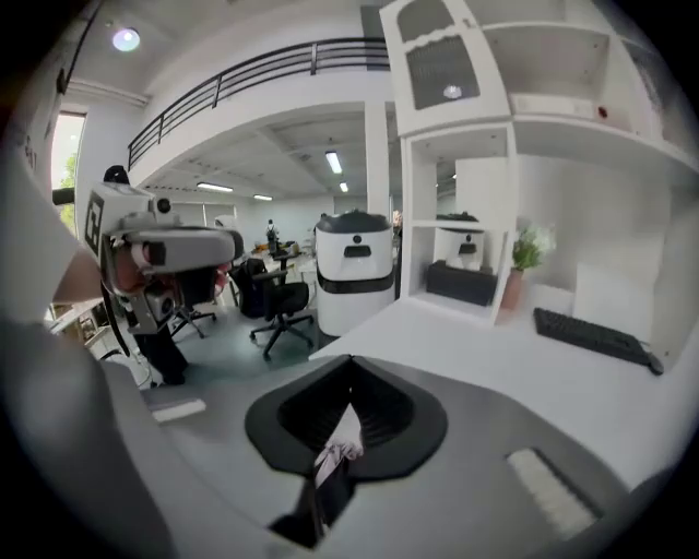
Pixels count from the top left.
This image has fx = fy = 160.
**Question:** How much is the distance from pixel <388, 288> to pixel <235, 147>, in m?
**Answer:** 3.322 meters.

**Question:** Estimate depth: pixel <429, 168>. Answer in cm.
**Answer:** 46.9 centimeters.

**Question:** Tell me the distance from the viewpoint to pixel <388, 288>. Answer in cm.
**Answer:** 110.0 centimeters.

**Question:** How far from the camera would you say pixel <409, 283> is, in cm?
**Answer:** 51.1 centimeters.

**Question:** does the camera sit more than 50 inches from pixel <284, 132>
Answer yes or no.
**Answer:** Yes.

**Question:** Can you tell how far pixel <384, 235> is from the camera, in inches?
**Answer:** 39.4 inches.

